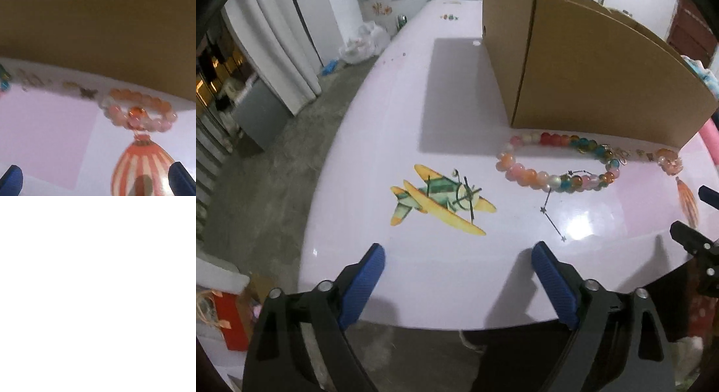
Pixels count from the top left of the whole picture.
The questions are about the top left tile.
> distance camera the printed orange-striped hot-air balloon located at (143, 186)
Roughly 11.2 cm
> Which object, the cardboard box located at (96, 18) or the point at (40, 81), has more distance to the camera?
The point at (40, 81)
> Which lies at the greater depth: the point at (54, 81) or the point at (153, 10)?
The point at (54, 81)
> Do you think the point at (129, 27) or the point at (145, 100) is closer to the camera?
The point at (129, 27)
